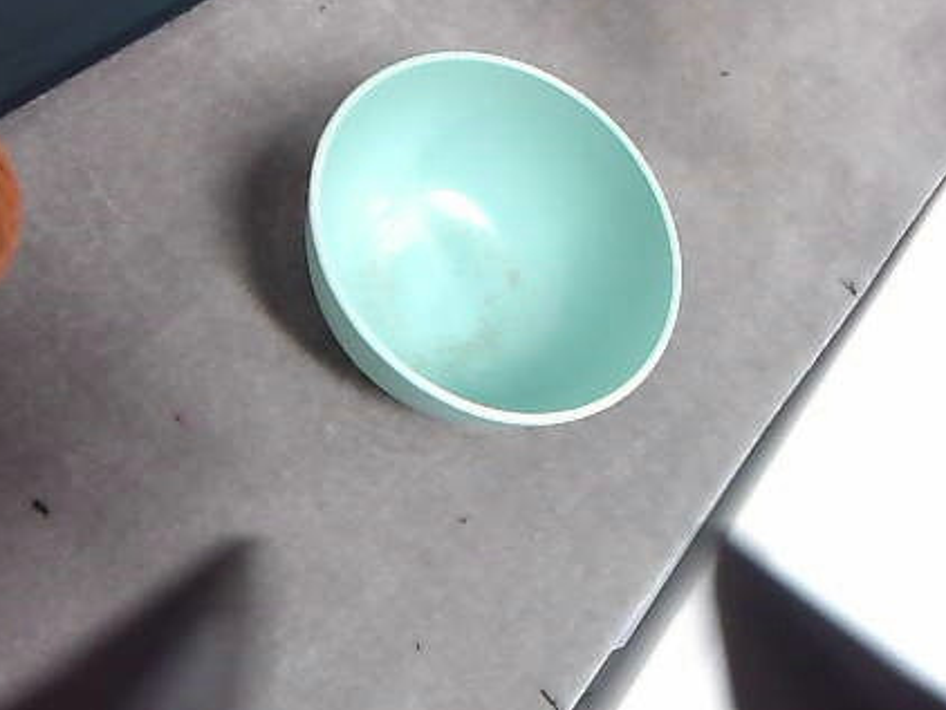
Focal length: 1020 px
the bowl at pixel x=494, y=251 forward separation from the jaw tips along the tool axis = 24.1 centimetres
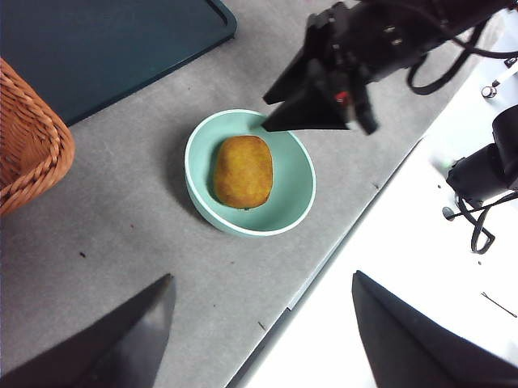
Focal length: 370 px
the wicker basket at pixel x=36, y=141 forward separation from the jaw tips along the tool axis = 15.1 centimetres
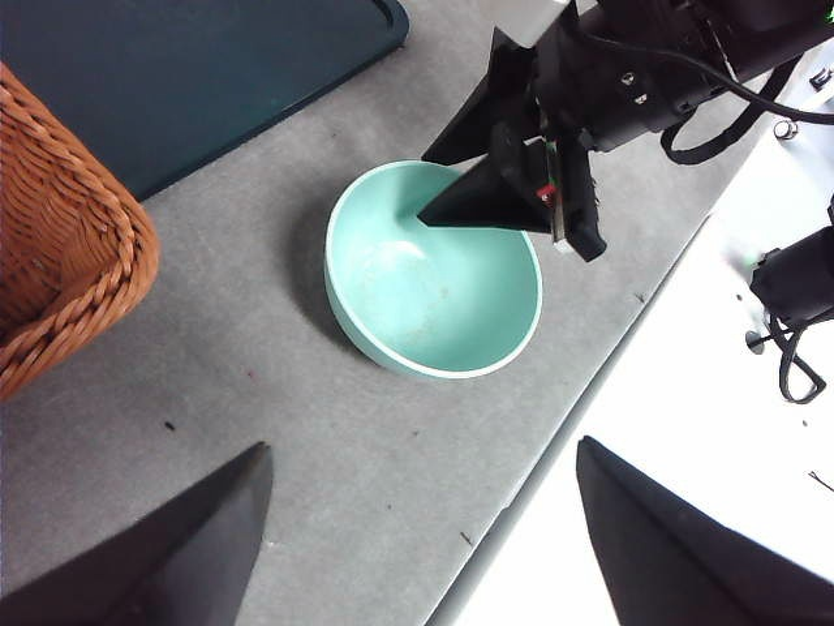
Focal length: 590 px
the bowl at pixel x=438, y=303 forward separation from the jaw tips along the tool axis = 23.0 centimetres
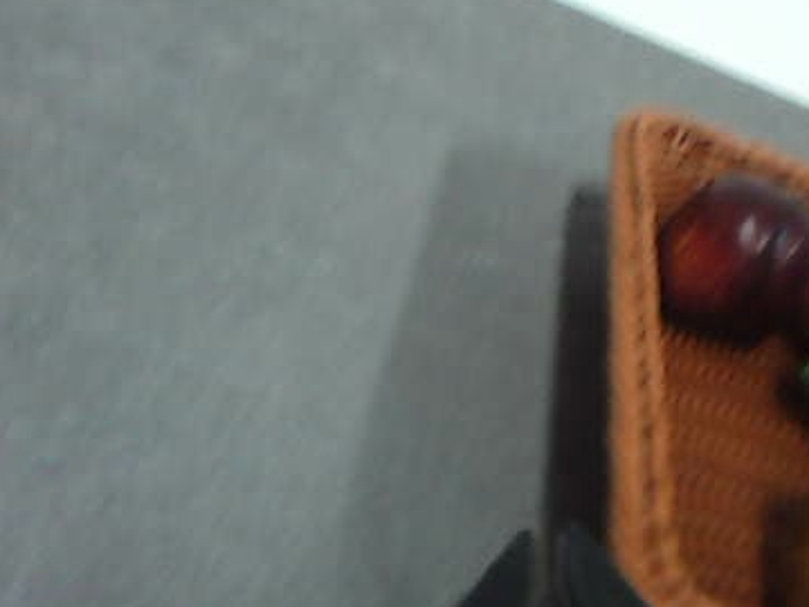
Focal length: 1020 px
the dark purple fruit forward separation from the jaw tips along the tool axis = 26.0 centimetres
